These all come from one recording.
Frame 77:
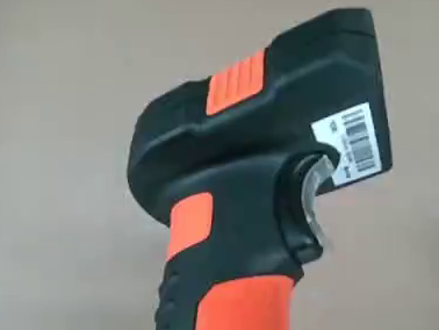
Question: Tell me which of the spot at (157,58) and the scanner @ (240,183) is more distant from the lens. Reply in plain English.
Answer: Of the pair the spot at (157,58) and the scanner @ (240,183), the one farther out is the spot at (157,58).

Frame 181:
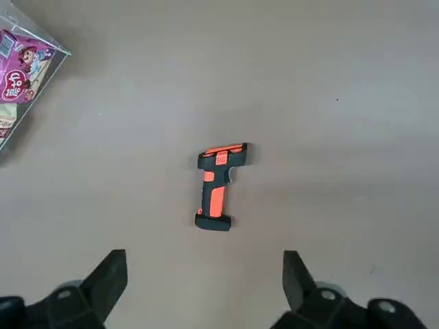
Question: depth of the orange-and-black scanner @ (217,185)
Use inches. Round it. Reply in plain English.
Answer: The depth of the orange-and-black scanner @ (217,185) is 22 in.

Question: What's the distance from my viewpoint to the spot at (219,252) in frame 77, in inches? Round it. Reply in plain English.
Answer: The spot at (219,252) in frame 77 has a depth from the camera of 5 in.

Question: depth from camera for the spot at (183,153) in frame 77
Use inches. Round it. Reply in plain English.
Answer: The depth of the spot at (183,153) in frame 77 is 6 in.

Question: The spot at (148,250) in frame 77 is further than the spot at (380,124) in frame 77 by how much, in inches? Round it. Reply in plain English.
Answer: The depth gap between the spot at (380,124) in frame 77 and the farther spot at (148,250) in frame 77 is 16 in.

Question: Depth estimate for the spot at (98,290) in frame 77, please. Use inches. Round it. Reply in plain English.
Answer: Looking through the camera, the spot at (98,290) in frame 77 is about 22 in away.

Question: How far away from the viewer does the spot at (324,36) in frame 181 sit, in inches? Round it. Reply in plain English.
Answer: The estimated depth of the spot at (324,36) in frame 181 from the camera is 21 in.

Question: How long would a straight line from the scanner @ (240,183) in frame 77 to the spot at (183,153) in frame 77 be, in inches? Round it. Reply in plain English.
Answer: The straight-line distance between the scanner @ (240,183) in frame 77 and the spot at (183,153) in frame 77 is 1 in.

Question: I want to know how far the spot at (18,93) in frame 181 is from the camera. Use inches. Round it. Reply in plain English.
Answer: Relative to the camera, the spot at (18,93) in frame 181 sits at a depth of 21 in.

